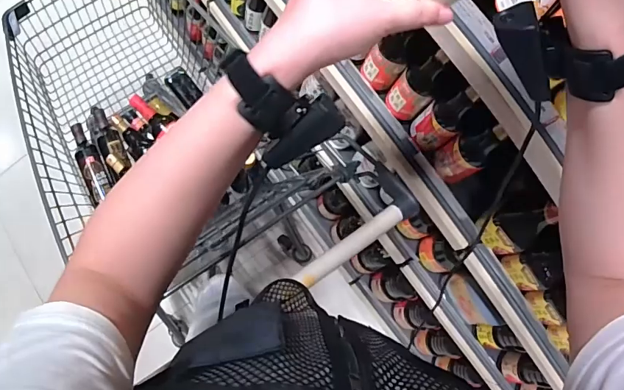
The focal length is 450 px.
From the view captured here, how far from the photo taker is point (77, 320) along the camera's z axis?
25.1cm

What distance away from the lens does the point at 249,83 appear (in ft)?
1.004

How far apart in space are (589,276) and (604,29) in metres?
0.195

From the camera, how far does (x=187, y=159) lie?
30.4 cm

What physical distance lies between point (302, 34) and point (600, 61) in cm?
19.4

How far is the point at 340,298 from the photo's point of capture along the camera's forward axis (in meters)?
1.633

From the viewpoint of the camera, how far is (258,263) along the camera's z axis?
1604 mm

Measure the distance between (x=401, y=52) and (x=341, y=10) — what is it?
17.42 inches

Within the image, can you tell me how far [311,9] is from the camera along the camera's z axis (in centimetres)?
29.6

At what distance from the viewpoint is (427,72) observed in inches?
26.90

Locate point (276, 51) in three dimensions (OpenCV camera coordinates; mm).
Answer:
(-26, -98, 300)

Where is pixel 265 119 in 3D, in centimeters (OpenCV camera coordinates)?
(-3.3, -5.3, 31.6)

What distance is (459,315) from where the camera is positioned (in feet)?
3.480

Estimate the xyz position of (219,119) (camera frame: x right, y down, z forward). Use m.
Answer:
(-0.065, -0.052, 0.307)

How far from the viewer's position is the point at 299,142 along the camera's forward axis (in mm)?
351
